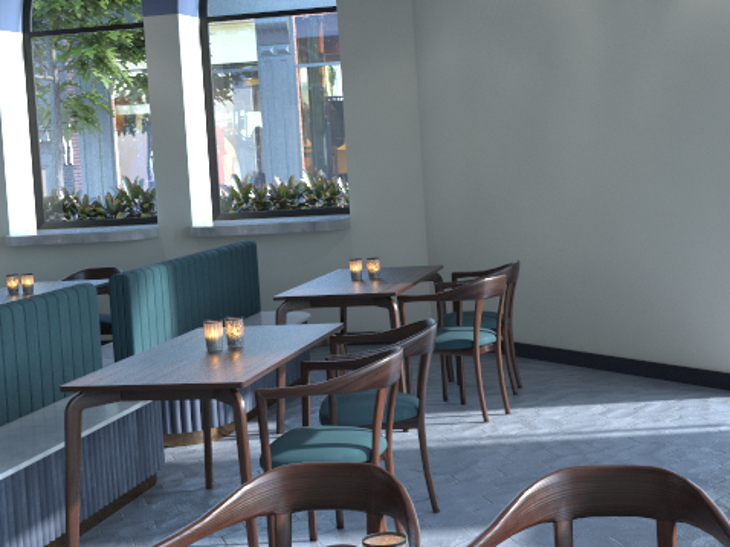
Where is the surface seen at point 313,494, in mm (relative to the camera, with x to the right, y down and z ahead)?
(-123, 534, 3322)

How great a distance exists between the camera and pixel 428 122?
1021 centimetres

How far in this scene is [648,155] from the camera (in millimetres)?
8241

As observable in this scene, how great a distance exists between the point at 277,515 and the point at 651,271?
214 inches

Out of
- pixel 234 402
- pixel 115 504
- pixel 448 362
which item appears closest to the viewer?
pixel 234 402

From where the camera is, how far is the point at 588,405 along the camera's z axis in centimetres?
771

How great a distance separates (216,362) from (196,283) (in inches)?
118

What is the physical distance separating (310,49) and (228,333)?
5.73 meters

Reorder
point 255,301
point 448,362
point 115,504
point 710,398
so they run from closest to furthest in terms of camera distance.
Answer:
point 115,504, point 710,398, point 448,362, point 255,301

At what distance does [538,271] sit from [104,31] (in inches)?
175

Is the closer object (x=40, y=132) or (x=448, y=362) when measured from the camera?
(x=448, y=362)

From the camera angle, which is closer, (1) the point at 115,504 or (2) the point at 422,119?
(1) the point at 115,504

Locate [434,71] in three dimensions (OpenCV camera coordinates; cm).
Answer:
(52, -152, 1008)

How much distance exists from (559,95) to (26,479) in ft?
16.0

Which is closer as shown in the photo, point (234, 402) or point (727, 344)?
point (234, 402)

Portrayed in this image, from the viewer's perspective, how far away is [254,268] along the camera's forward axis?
9274mm

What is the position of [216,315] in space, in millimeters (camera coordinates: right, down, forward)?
(-929, 259, 8508)

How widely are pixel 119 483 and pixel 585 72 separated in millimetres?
4231

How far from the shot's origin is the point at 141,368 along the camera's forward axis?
5223 mm

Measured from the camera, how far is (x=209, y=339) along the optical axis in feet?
18.3

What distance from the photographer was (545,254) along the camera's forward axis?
30.2 feet

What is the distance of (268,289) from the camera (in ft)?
35.3

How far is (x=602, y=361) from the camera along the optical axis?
8.79 m
